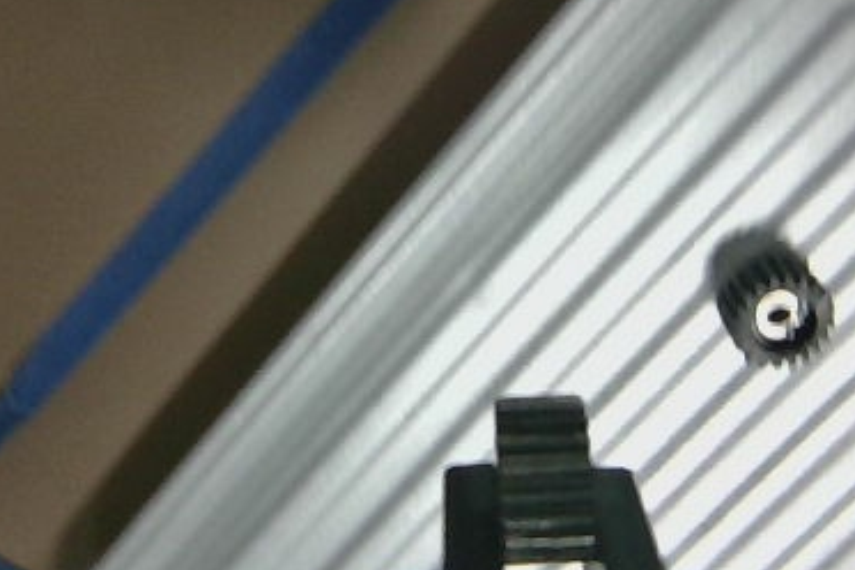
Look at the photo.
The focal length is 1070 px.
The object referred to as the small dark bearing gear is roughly 3.3 cm long.
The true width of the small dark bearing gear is 2.2 cm.
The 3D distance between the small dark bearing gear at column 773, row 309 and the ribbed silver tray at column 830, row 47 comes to 6.0 cm.
